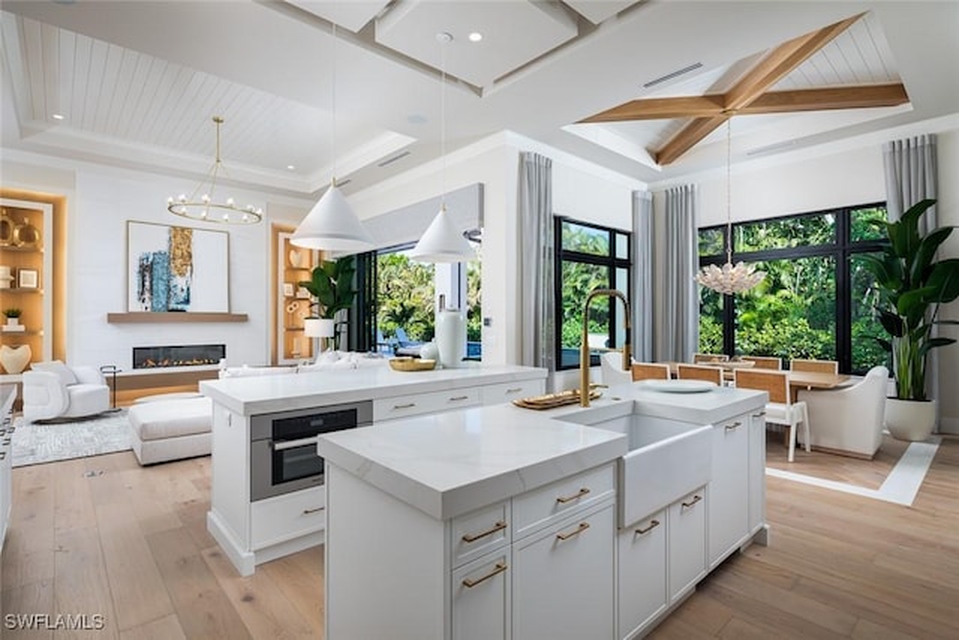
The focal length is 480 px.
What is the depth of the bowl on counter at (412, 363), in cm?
340.2
